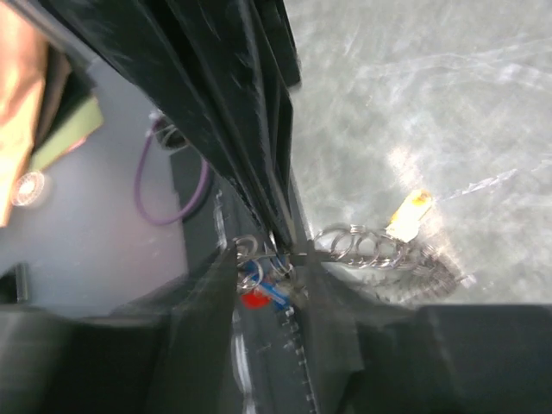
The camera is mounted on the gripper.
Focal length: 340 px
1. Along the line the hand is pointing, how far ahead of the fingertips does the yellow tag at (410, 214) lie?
Around 13.5 centimetres.
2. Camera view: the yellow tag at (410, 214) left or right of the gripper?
Right.
